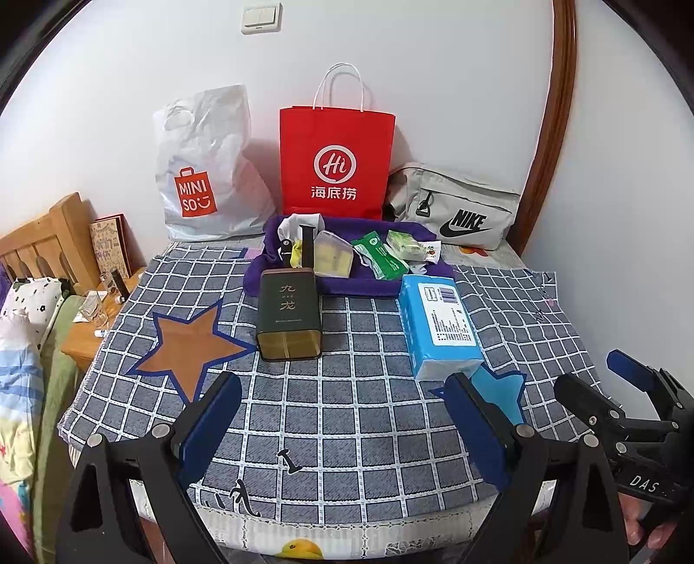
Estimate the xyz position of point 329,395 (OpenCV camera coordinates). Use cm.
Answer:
(-1.6, 11.6, 31.3)

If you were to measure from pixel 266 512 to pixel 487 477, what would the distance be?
0.237 m

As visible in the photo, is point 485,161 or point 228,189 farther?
point 485,161

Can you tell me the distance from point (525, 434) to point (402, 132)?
675 mm

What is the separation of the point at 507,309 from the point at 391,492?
39.4 cm

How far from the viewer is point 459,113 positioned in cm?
50.7

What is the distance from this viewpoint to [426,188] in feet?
1.772

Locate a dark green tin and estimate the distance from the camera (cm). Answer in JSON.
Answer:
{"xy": [289, 314], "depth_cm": 32.0}

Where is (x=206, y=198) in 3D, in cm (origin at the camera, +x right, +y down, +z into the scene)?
(-26.1, -19.6, 43.4)

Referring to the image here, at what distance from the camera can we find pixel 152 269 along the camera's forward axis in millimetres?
437

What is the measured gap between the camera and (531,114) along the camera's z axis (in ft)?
1.561

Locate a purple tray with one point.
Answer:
(253, 281)

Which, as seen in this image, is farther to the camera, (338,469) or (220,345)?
(220,345)

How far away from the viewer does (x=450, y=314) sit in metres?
0.351

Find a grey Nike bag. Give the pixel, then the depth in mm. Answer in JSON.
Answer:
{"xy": [460, 208], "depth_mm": 545}

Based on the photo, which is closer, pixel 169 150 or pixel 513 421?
pixel 513 421

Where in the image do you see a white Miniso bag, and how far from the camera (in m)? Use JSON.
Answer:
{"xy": [204, 173], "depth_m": 0.396}

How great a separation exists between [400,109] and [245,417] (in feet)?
2.255

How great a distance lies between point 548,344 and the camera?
0.390m

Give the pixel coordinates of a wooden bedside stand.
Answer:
(81,339)

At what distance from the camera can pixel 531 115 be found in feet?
1.570

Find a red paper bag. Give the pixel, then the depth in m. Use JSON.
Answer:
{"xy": [336, 165], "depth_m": 0.493}

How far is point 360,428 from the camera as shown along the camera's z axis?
0.932 ft
